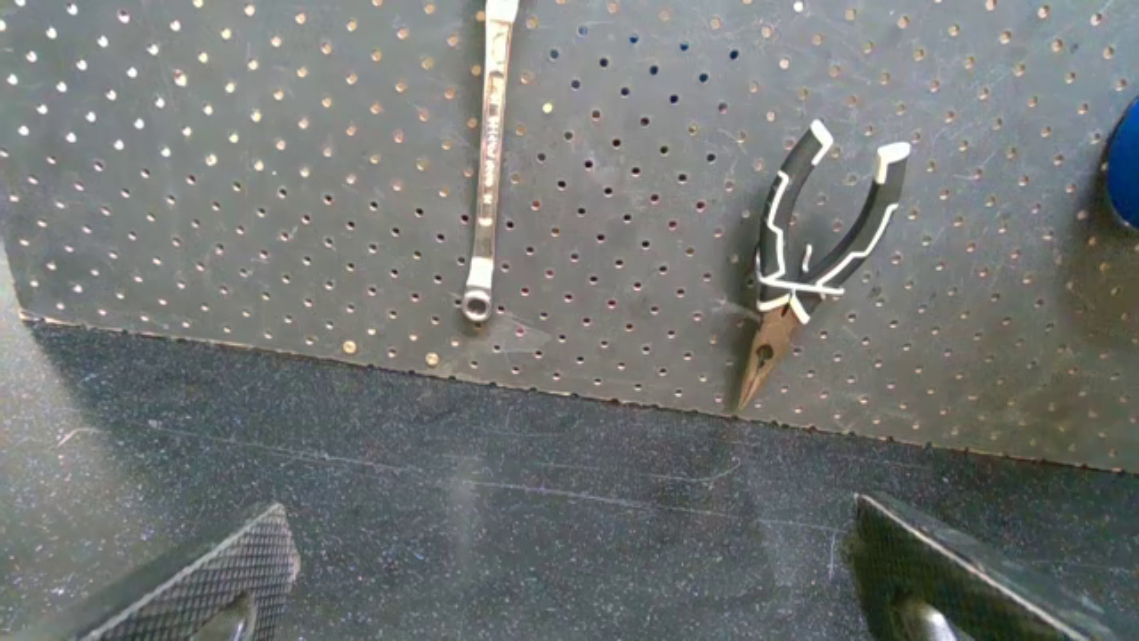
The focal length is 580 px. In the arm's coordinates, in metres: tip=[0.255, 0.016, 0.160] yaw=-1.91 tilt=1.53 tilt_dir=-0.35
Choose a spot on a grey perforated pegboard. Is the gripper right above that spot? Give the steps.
Grey perforated pegboard: pixel (267, 178)
Going straight down, the gripper lands: below the picture
Error right in the picture: about -0.177 m
Error up in the picture: about 0.246 m
Picture right, in the arm's axes = (cos(yaw), sin(yaw)) = (cos(-1.91), sin(-1.91)) = (-0.333, -0.943)
Picture up, in the arm's axes = (-sin(yaw), cos(yaw)) = (0.943, -0.333)
Move = error right * picture right + error up * picture up = -0.177 * (-0.333, -0.943) + 0.246 * (0.943, -0.333) = (0.291, 0.085) m
New position = tip + move = (0.255, 0.016) + (0.291, 0.085) = (0.546, 0.101) m
Distance to move = sqrt(0.291^2 + 0.085^2) = 0.303 m
Lined up (within 0.02 m)? 0.303 >= 0.02, so no
